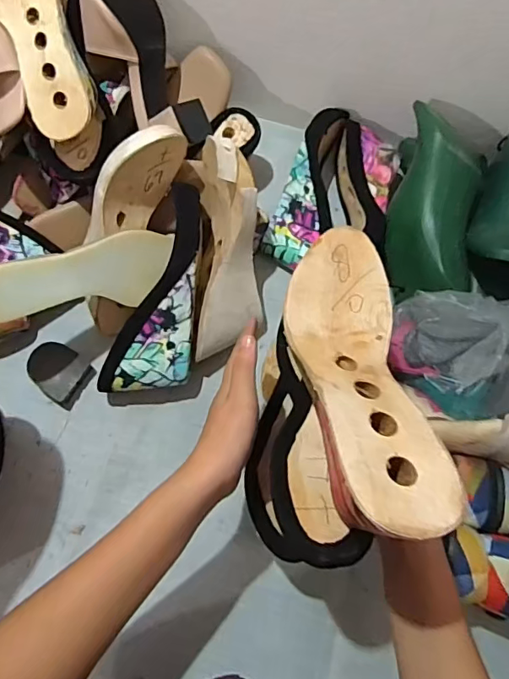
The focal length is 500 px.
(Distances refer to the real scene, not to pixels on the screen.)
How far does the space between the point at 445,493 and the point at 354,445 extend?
46mm

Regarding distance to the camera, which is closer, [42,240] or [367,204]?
[42,240]

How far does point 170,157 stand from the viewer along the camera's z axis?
515mm

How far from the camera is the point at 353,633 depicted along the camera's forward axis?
53.0 cm

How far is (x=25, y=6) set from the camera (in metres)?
0.44

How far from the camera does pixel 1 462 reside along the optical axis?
52.8cm

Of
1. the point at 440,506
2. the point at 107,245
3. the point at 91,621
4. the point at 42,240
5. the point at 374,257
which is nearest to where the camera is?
the point at 440,506

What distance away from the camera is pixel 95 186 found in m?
0.51

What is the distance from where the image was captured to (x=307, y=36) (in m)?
0.56

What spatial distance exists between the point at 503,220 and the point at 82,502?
0.54m

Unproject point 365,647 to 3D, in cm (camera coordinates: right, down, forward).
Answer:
(10.4, 29.1, 52.8)

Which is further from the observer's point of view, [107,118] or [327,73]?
[327,73]

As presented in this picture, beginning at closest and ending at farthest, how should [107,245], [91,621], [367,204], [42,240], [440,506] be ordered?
[440,506]
[91,621]
[107,245]
[42,240]
[367,204]

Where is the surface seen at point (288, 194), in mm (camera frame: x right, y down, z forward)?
(40, -181, 600)

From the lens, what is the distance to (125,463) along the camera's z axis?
1.789 feet

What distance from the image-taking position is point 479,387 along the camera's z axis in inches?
18.28

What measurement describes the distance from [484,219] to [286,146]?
10.81 inches

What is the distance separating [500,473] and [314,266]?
274mm

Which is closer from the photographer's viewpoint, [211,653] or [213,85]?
[211,653]

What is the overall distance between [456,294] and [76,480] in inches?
17.37

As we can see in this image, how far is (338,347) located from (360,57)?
414 mm

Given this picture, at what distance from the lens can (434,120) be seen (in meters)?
0.55

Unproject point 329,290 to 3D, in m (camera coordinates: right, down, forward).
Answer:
(0.057, -0.041, 0.386)
